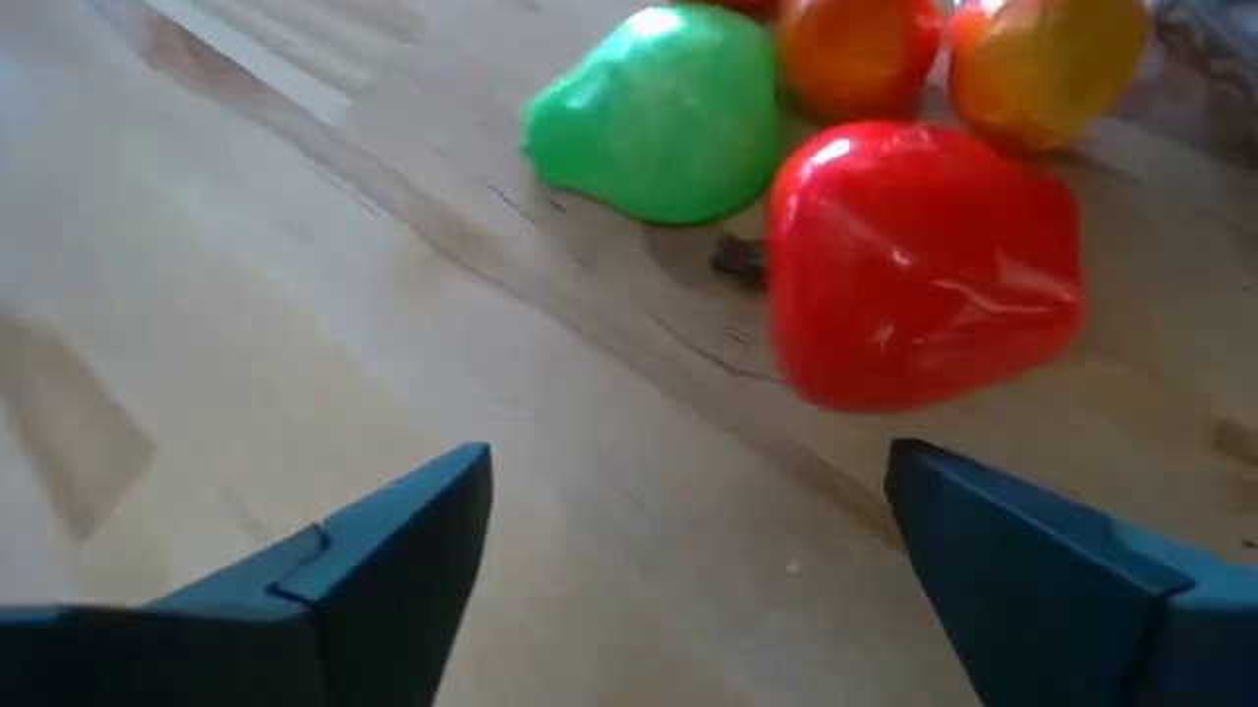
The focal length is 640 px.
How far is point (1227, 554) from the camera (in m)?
0.101
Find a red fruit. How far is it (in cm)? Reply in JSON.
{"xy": [928, 293], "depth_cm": 10.4}
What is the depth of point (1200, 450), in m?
0.106
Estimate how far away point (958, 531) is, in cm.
8.6
